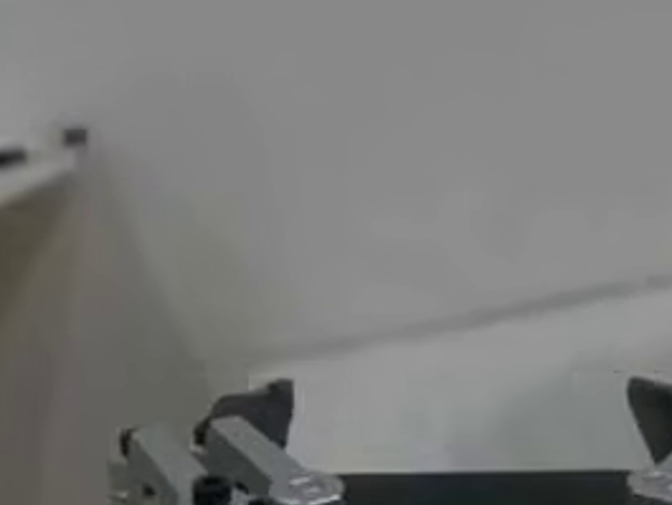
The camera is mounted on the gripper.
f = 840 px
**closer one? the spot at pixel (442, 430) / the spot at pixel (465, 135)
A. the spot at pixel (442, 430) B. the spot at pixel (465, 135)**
A.

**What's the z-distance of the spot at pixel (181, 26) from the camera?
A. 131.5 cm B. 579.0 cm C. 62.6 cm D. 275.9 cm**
C.

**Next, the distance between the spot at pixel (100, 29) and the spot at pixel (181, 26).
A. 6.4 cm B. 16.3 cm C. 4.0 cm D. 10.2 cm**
A.

